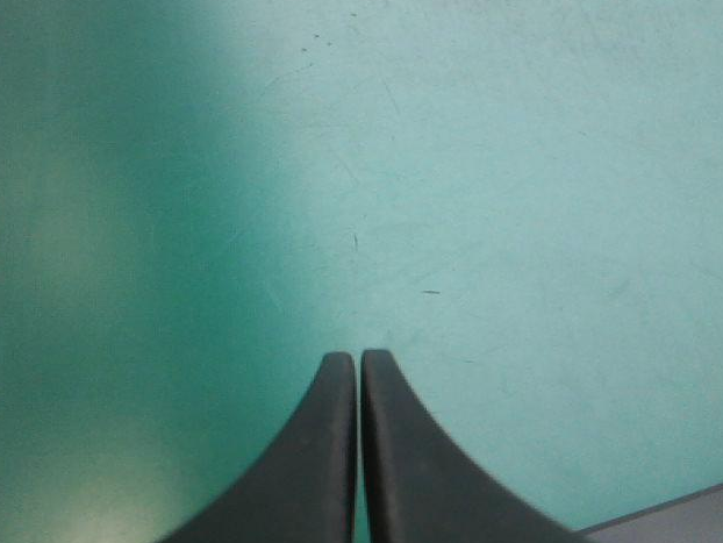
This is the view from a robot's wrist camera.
Input: How far back from the lens is point column 562, row 236?
A) 31.9 cm B) 78.8 cm C) 50.1 cm D) 20.3 cm
Output: A
Input: which one closer to camera, point column 334, row 48 or point column 236, row 515?
A) point column 334, row 48 B) point column 236, row 515
Output: B
Input: What's the length of the vector from point column 434, row 222 to point column 15, row 408?
A) 23.6 cm B) 10.9 cm
Output: A
Input: Estimate the true distance between point column 334, row 48 and point column 236, row 515.
A) 163.9 cm B) 75.0 cm C) 34.3 cm D) 358.3 cm
Output: C
Input: Report the depth value at point column 434, row 222.
A) 51.1 cm B) 32.2 cm
Output: B
Input: If I'm looking through this camera, how far away is point column 15, row 408?
A) 16.2 cm B) 29.2 cm
Output: B
Input: How far is point column 147, row 365 from where the picture was taken?
A) 17.8 cm B) 29.9 cm C) 10.6 cm D) 6.3 cm
Output: B
